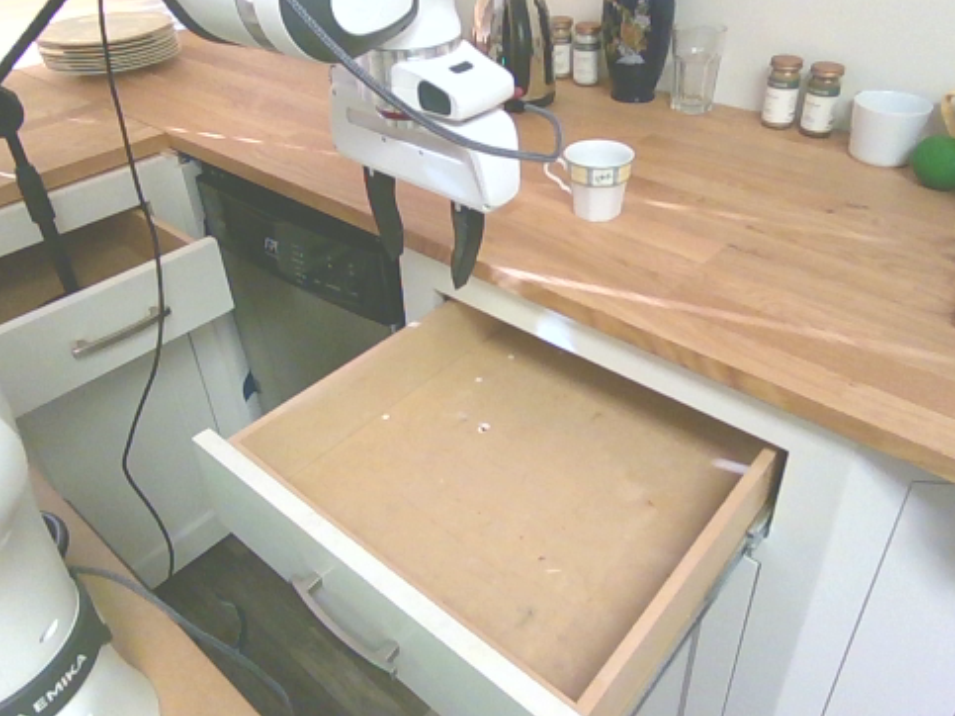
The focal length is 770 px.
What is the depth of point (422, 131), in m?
0.633
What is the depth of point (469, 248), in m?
0.682
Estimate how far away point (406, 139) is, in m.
0.647
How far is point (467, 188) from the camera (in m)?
0.624
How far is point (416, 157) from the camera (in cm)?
64.9
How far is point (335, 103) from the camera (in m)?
0.688
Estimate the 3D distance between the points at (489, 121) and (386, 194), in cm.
16.0
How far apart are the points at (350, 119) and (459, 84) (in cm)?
15.1
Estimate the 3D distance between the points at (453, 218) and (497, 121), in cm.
10.3
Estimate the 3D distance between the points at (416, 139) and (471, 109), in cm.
8.5
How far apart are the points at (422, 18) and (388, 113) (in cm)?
8.7
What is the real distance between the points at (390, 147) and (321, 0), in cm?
19.3
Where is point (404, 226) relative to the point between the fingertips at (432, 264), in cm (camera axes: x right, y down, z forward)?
-2.8, -3.7, 1.2
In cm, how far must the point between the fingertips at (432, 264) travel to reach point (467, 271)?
5.0
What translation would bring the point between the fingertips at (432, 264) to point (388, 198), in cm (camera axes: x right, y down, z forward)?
-3.9, -6.0, -1.7
